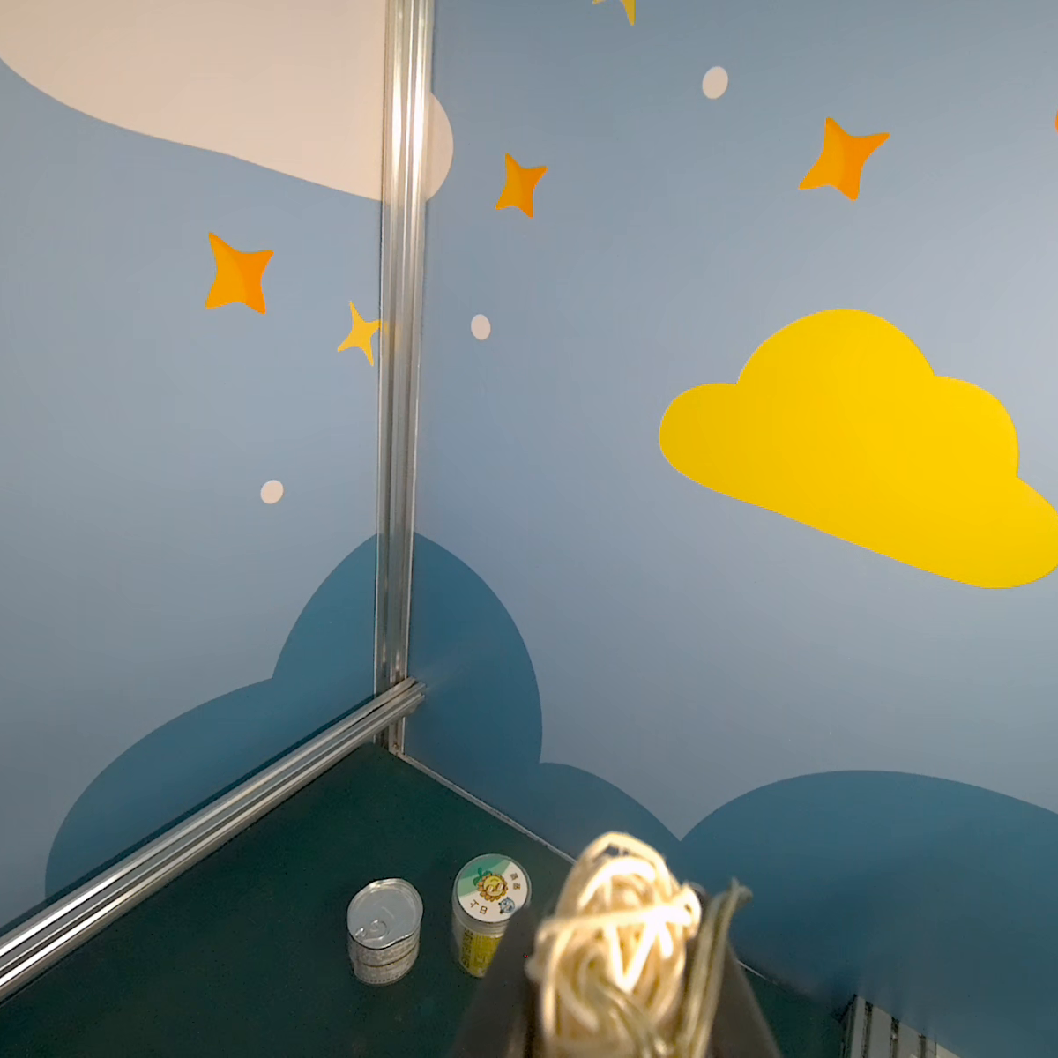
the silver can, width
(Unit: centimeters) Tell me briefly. Width-wise, the silver can comes in at 7 cm.
